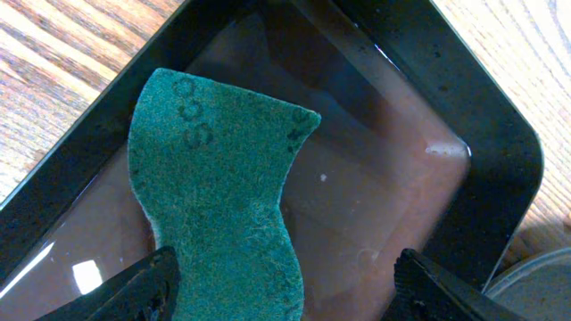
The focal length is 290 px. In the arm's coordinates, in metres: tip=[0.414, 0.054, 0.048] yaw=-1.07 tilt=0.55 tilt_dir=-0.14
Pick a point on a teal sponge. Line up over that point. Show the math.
Teal sponge: pixel (214, 186)
Spot straight below the gripper: (263, 241)
Error right in the picture ≈ -0.021 m
Error up in the picture ≈ 0.023 m
Picture right, in the arm's axes = (cos(yaw), sin(yaw)) = (cos(-1.07), sin(-1.07)) = (0.480, -0.877)
Picture up, in the arm's axes = (-sin(yaw), cos(yaw)) = (0.877, 0.480)
Move = error right × picture right + error up × picture up = -0.021 × (0.480, -0.877) + 0.023 × (0.877, 0.480) = (0.010, 0.029) m
Goal = tip + move = (0.414, 0.054) + (0.010, 0.029) = (0.424, 0.083) m
Length of the move = √(0.010² + 0.029²) = 0.031 m
Lined up already (within 0.02 m)? 0.031 ≥ 0.02, so no
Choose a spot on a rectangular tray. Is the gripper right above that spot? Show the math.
Rectangular tray: pixel (500, 160)
Spot straight below the gripper: (263, 241)
Error right in the picture ≈ 0.145 m
Error up in the picture ≈ 0.034 m
Picture right, in the arm's axes = (cos(yaw), sin(yaw)) = (cos(-1.07), sin(-1.07)) = (0.480, -0.877)
Picture up, in the arm's axes = (-sin(yaw), cos(yaw)) = (0.877, 0.480)
Move = error right × picture right + error up × picture up = 0.145 × (0.480, -0.877) + 0.034 × (0.877, 0.480) = (0.099, -0.111) m
Goal = tip + move = (0.414, 0.054) + (0.099, -0.111) = (0.513, -0.057) m
Length of the move = √(0.099² + (-0.111)²) = 0.149 m
Lined up (within 0.02 m)? 0.149 ≥ 0.02, so no
